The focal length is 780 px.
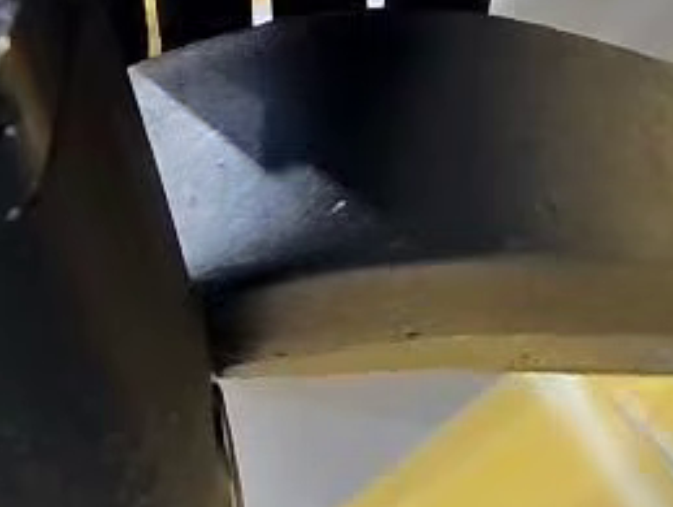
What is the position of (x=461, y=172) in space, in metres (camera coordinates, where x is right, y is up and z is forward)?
(0.016, 0.010, 0.103)

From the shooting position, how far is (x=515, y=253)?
105mm

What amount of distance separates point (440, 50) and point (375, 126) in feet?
0.051

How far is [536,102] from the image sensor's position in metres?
0.112

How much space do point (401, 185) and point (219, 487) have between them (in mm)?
41

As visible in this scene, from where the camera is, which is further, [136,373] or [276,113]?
[276,113]

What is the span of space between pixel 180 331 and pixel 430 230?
0.038m

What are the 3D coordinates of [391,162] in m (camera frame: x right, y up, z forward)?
(0.007, 0.011, 0.099)

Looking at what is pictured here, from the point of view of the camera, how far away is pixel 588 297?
0.120 metres

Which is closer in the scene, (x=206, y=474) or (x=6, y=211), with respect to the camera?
(x=6, y=211)

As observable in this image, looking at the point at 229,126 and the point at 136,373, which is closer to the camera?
the point at 136,373

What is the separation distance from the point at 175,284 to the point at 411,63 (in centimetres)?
4.9

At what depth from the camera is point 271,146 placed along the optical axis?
0.322 ft

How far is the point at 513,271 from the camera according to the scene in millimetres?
106

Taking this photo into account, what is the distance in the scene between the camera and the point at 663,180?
0.458 ft

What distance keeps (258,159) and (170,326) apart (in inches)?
1.26

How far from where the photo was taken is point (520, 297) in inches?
4.33

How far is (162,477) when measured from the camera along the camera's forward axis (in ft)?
0.246

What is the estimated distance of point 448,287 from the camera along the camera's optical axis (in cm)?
10.2

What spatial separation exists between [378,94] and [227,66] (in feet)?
0.067

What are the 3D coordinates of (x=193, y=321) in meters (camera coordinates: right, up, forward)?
(-0.014, -0.007, 0.076)
